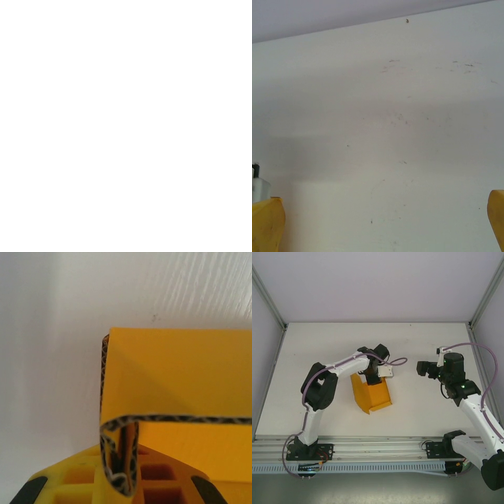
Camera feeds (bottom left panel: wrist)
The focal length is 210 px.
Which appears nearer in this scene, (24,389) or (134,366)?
(134,366)

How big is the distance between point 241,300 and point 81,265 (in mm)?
70

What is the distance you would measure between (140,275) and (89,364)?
4.7cm

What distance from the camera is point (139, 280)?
0.293 feet

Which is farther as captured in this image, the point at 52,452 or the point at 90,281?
the point at 52,452

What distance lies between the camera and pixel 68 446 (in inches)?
4.74

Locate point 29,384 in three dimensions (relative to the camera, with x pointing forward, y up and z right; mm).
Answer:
(107, -4, -52)

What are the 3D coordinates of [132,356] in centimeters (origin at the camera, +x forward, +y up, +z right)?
(7.6, 0.8, 0.2)

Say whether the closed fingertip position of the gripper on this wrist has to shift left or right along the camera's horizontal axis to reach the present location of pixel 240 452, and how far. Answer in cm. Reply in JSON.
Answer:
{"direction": "right", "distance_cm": 7.0}

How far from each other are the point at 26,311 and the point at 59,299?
0.017 meters

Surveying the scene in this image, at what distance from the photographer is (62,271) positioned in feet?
0.291

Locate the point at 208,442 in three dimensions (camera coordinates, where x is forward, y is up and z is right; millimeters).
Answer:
(119, -36, 47)

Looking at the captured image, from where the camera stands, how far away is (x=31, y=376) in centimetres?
10.6

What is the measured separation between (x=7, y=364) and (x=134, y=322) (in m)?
0.069

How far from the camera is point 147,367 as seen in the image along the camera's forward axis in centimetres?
7.3

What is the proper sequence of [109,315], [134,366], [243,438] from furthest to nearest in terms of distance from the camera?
[243,438], [109,315], [134,366]

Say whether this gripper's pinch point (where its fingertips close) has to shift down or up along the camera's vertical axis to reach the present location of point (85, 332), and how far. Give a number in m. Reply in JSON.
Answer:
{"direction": "up", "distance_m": 0.056}

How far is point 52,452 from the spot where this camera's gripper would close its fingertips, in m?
0.051

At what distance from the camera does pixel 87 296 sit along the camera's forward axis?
0.092 m

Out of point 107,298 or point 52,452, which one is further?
point 52,452

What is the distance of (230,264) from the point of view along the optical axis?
0.283 ft

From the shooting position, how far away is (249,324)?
0.308ft

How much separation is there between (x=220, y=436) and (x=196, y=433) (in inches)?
0.55

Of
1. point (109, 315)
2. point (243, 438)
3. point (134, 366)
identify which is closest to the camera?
point (134, 366)

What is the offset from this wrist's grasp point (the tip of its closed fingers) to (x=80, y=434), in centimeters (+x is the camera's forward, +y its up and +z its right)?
(2.4, 0.2, -2.2)

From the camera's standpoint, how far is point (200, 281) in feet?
0.292

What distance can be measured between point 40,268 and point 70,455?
0.101 metres
